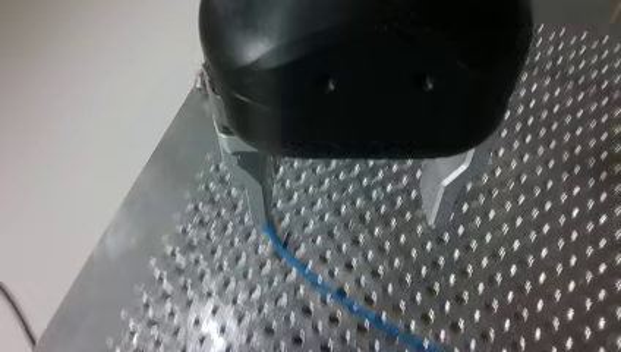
> Distance, the point at [166, 72] to the point at [220, 239]?
1: 60 millimeters
2: 33 millimeters
3: 110 millimeters
4: 202 millimeters
4
> how far away is the point at [166, 72] from the camera in this shot
1: 255 millimeters
2: 785 millimeters
3: 146 millimeters
4: 448 millimeters
4
> What's the camera's distance to the point at [318, 326]?
1: 66 millimeters
2: 143 millimeters
3: 306 millimeters
3
> dist the point at [314, 267] to the point at [356, 187]?
1: 76 millimeters
2: 16 millimeters
3: 8 millimeters
4: 35 millimeters
1
> What's the z-distance of the point at [314, 267] from the camera?
1: 179 millimeters
2: 327 millimeters
2
> depth of the point at [220, 239]
1: 2496 millimeters
2: 342 millimeters
3: 1287 millimeters
4: 664 millimeters
2
